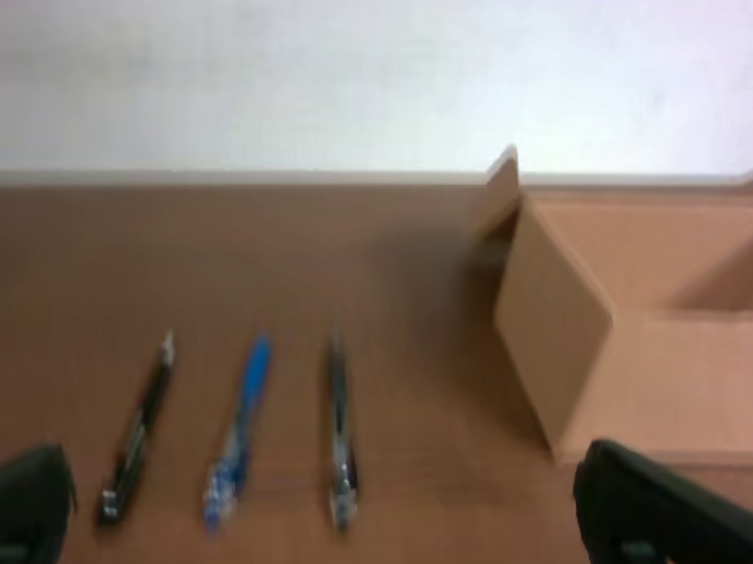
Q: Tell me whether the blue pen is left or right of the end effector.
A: Left
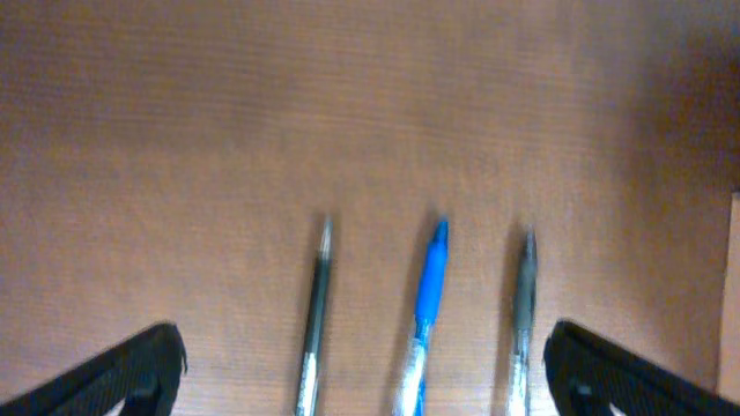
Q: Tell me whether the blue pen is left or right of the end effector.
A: Right
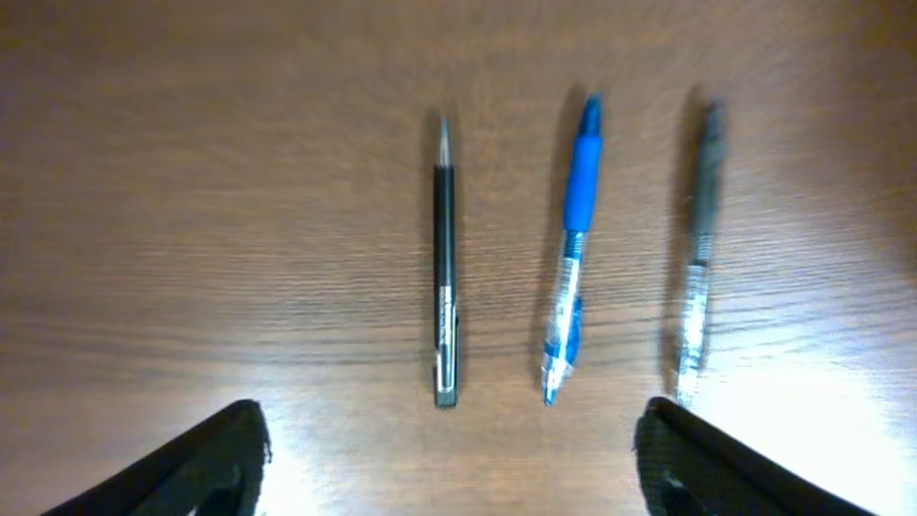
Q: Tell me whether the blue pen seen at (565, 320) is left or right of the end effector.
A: Right
